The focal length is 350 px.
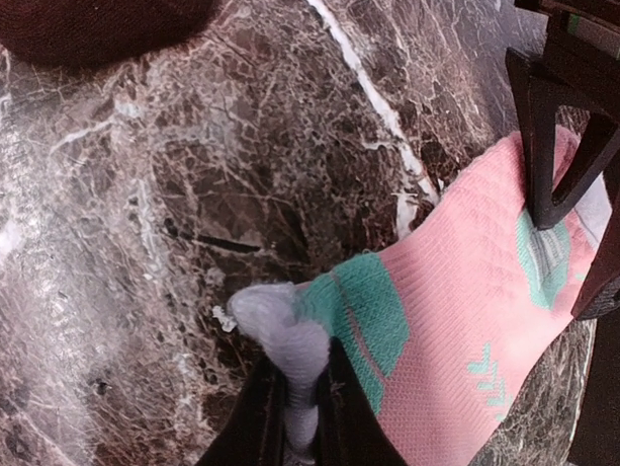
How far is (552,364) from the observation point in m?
0.16

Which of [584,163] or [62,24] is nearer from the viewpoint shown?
[62,24]

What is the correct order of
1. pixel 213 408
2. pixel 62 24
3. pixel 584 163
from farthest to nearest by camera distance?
pixel 584 163, pixel 213 408, pixel 62 24

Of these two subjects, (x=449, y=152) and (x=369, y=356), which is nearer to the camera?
(x=369, y=356)

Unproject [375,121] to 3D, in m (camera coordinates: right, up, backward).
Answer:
(0.022, 0.038, -0.112)

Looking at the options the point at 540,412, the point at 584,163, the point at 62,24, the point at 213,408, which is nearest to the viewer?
the point at 62,24

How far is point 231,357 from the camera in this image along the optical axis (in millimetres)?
90

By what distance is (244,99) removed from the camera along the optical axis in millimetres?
94

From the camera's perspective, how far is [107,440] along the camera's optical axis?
74mm

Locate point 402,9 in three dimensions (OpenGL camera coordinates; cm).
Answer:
(3.9, 9.3, -12.1)

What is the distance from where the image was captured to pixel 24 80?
0.224ft

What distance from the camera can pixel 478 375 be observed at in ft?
0.38

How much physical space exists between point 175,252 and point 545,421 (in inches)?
8.79

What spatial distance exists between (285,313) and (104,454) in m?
0.07

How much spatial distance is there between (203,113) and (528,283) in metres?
0.14

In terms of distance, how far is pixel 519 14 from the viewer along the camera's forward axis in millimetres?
163

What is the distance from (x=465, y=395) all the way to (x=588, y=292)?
59 mm

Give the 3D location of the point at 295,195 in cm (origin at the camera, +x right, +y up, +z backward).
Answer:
(-0.4, 1.1, -9.9)

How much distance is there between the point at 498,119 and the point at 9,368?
8.12 inches

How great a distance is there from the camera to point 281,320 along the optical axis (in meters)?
0.08

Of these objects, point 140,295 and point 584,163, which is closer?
point 140,295

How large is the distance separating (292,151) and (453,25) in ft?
0.35

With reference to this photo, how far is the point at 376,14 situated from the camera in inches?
4.54
